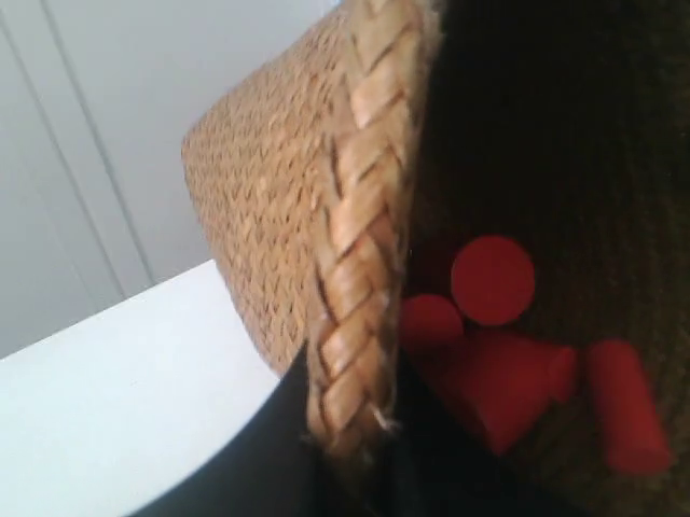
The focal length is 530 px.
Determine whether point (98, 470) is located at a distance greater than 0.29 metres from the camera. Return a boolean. true
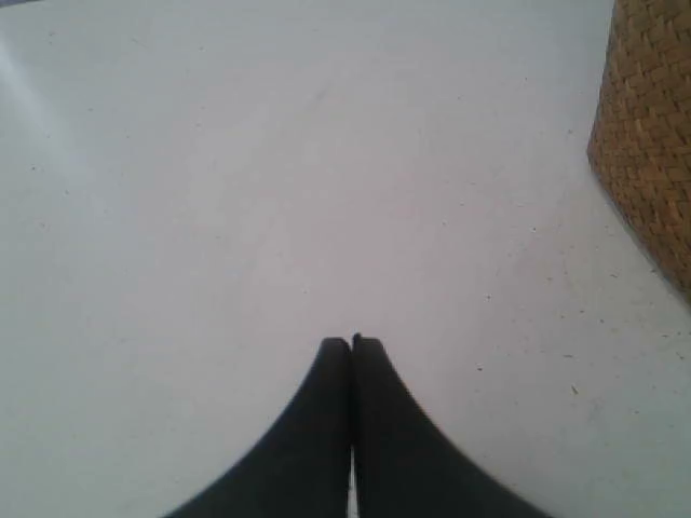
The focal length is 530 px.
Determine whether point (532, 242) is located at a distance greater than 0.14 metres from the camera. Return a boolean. true
